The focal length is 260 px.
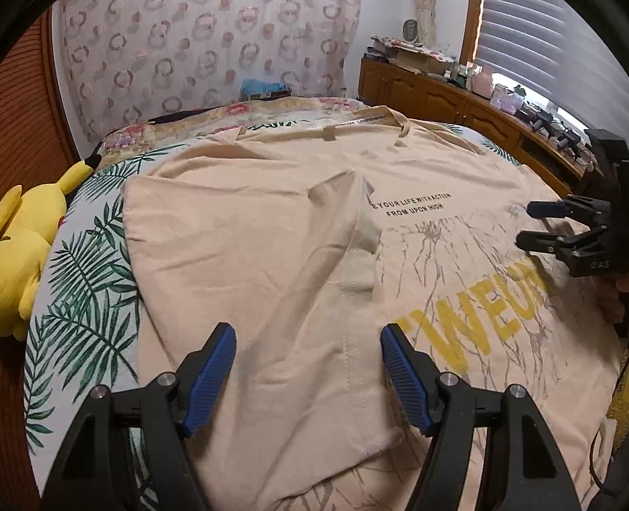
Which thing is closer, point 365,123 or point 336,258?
point 336,258

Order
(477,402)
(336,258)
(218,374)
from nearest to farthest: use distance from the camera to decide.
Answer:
(477,402) → (218,374) → (336,258)

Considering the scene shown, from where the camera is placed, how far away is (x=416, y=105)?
4.733 ft

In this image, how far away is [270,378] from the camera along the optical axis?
10.1 centimetres

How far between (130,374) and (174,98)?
201.2 cm

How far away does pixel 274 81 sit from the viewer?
1633mm

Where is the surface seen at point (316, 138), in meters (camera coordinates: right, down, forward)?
(0.003, -0.136, 0.275)

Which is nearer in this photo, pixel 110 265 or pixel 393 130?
pixel 110 265

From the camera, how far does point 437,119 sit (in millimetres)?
1334

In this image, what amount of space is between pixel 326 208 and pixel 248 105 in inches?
49.61

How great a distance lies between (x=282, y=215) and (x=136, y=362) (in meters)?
0.13

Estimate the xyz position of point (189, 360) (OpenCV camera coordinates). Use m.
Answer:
(-0.046, 0.038, 0.080)

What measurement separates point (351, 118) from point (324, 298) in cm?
28.4

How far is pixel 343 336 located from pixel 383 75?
7.044ft

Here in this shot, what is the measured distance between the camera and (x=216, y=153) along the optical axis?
229mm

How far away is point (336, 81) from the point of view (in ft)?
5.85

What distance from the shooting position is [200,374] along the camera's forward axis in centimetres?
7.4

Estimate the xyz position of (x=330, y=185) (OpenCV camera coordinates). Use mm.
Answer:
(12, -52, 185)

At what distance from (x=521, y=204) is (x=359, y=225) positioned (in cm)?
24.4

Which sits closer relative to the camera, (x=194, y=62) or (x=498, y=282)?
(x=498, y=282)

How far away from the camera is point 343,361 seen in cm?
11.1

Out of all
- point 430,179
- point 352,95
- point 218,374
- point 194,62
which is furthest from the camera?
point 352,95

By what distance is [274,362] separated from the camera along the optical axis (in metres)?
0.11
